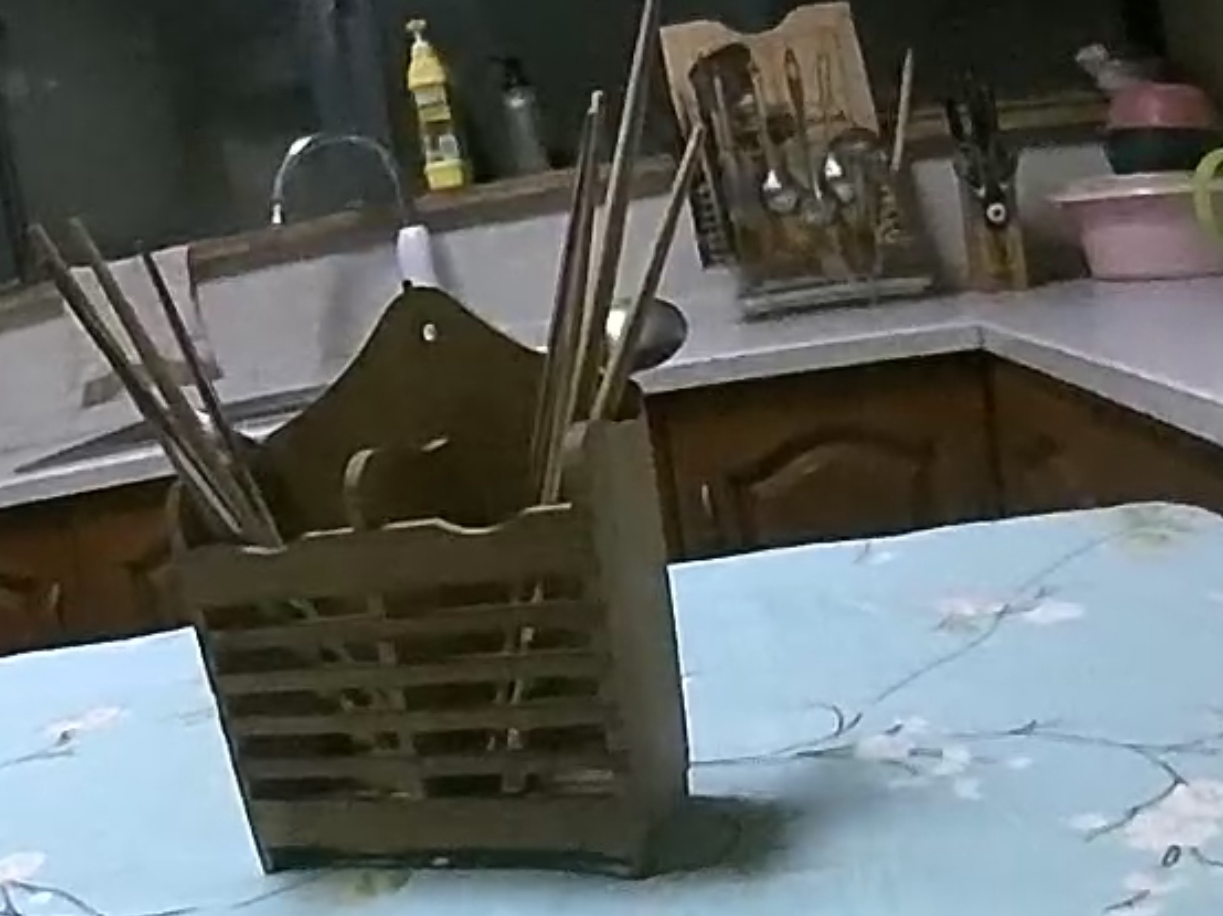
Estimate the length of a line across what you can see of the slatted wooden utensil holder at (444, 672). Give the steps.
Real size ~ 18.8 cm
Edges: (391, 308), (450, 859)
Size in the image = sqrt((450 - 391)**2 + (859 - 308)**2) = 554 px
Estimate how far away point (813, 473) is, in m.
1.426
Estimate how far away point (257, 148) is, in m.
2.118
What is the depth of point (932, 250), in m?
1.781
